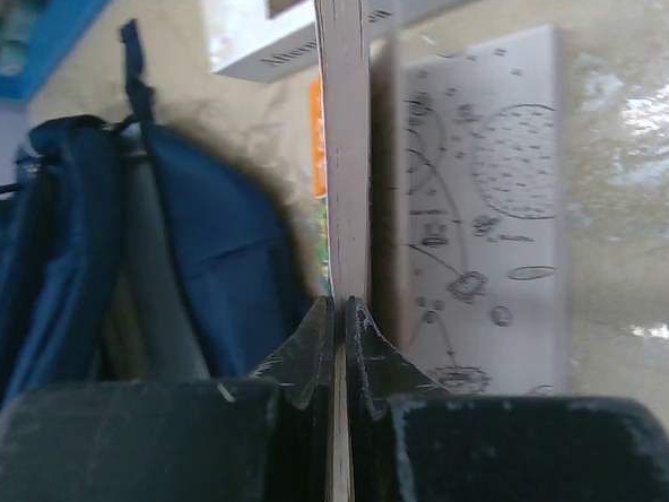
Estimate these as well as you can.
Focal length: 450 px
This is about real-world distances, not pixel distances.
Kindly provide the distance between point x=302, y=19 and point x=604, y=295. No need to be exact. 195 millimetres
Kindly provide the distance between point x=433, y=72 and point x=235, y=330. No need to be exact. 178 millimetres
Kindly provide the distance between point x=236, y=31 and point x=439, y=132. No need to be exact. 135 millimetres
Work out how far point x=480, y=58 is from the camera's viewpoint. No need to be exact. 209 millimetres
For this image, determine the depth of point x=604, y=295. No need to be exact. 187 millimetres
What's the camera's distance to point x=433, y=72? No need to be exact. 226 millimetres
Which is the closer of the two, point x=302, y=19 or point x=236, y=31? point x=302, y=19
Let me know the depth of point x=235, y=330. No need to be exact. 259 millimetres
